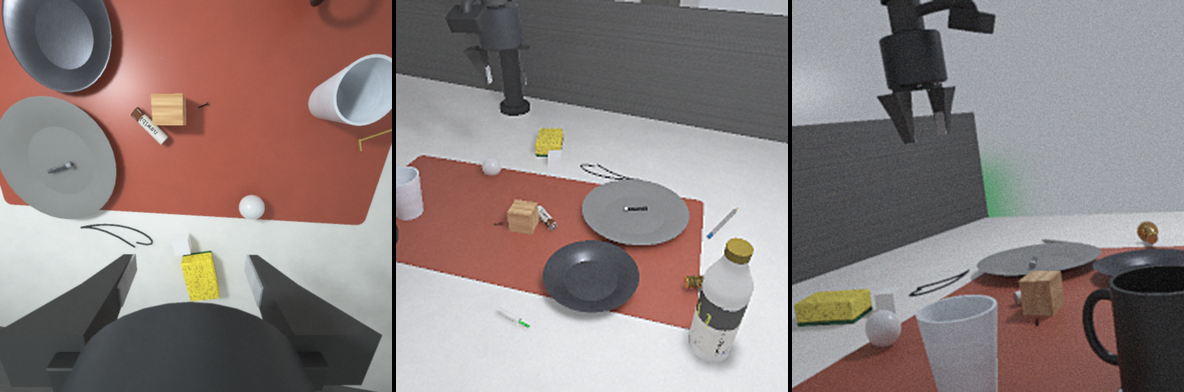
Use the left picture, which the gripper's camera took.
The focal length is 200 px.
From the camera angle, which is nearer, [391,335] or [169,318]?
[169,318]

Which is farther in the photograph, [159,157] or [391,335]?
[391,335]

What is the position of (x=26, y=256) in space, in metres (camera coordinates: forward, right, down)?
(0.440, -0.370, 0.130)

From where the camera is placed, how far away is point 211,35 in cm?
29.1

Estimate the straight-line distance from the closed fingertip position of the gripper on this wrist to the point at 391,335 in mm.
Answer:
609

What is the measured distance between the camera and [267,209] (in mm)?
372

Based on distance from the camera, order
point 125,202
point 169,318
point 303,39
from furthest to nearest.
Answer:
point 125,202 > point 303,39 > point 169,318

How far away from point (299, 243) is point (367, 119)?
236mm

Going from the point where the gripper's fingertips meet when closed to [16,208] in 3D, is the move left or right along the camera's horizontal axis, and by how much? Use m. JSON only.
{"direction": "left", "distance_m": 0.354}

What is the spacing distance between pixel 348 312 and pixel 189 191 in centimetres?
43.8

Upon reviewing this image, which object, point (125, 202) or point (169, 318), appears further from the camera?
point (125, 202)

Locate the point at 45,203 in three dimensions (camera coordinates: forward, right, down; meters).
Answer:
(0.378, -0.283, 0.014)

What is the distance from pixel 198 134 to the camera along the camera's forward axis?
33.5 cm

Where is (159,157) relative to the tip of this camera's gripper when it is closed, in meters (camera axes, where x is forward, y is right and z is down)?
(0.218, -0.060, -0.111)

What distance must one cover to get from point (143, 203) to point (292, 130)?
11.28 inches

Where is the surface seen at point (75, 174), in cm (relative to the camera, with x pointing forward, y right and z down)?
(36.6, -21.8, -3.9)

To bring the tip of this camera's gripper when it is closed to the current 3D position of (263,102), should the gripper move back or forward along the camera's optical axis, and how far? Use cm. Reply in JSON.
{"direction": "forward", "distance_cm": 18.1}

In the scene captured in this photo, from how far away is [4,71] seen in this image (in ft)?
1.055

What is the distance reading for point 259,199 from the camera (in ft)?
1.102

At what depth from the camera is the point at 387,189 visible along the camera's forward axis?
1.146 feet

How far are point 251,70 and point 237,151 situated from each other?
4.72 inches

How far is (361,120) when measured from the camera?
24.8cm

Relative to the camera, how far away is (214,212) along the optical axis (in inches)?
14.93

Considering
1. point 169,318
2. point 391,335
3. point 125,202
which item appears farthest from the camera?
point 391,335

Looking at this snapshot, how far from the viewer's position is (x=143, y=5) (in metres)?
0.284

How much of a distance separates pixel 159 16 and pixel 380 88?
306 millimetres

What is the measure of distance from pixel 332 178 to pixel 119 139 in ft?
1.214
